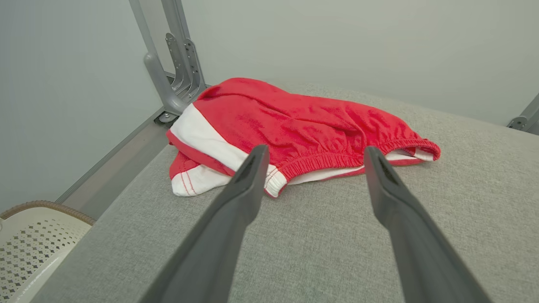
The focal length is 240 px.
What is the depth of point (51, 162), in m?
0.467
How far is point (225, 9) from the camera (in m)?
0.636
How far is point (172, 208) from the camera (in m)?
0.222
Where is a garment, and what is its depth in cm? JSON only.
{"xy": [317, 131], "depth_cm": 25.0}
